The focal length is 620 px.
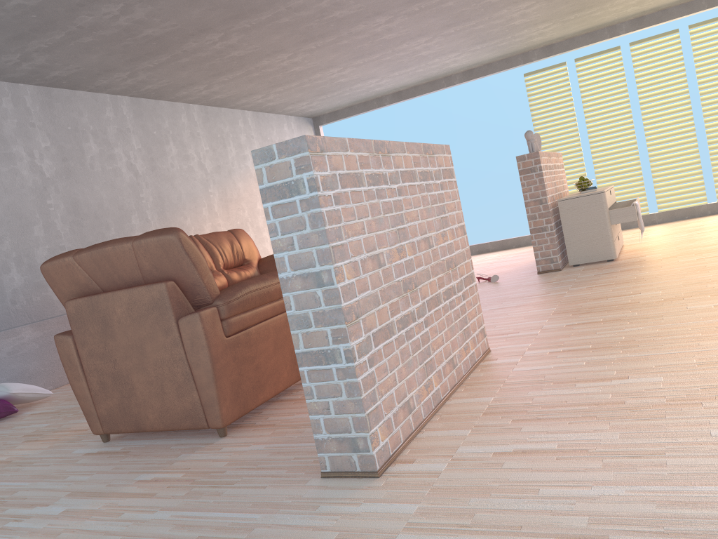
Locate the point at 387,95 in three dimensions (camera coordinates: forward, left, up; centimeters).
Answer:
(890, -41, 248)

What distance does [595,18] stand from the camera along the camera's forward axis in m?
7.02

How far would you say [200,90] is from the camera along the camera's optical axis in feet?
21.4

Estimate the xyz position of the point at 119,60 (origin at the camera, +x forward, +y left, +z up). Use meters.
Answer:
(5.10, 1.96, 1.71)

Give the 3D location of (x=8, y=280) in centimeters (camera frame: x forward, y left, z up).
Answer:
(480, 271, -8)

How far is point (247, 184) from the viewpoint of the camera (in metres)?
7.74

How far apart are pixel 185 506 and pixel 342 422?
0.58 m

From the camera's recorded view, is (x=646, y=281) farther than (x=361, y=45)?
No

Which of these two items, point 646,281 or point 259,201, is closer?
point 646,281

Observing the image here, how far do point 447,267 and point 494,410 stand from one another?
0.74 m

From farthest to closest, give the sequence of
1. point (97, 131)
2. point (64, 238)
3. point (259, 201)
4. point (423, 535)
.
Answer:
1. point (259, 201)
2. point (97, 131)
3. point (64, 238)
4. point (423, 535)

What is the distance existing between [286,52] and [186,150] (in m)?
1.73

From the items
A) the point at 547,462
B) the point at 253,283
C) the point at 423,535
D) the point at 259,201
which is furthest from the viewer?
the point at 259,201

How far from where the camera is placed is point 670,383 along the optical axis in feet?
7.14

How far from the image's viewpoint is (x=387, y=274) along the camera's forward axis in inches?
86.2

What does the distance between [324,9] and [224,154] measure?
2.92 metres

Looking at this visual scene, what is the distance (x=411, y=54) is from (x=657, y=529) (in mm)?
6282

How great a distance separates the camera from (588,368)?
2.54 metres

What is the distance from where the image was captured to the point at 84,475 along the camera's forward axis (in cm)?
253

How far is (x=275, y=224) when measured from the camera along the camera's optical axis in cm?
192

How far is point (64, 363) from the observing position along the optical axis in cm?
289

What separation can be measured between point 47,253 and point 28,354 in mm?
906

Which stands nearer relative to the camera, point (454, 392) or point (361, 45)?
point (454, 392)
